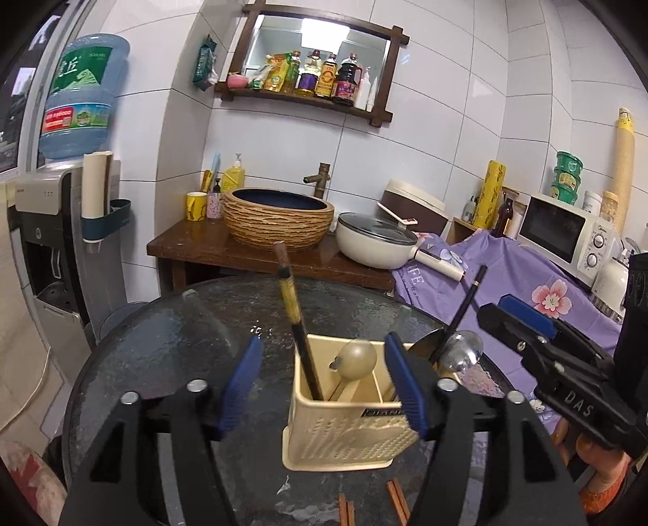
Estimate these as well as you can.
- What depth does the camera see the cream caddy at x=344, y=429 at?
(1) 0.17 meters
(2) 0.05 meters
(3) 0.02 meters
(4) 0.09 meters
- (1)
- Tell me how far into the scene the point at x=423, y=182 sits, measured from the camera.
(1) 2.41 meters
(2) 1.11 meters
(3) 5.21 meters
- (2)
- How far from the camera would you say the point at x=482, y=201 is?
(1) 0.48 meters
(2) 1.02 meters
- (2)
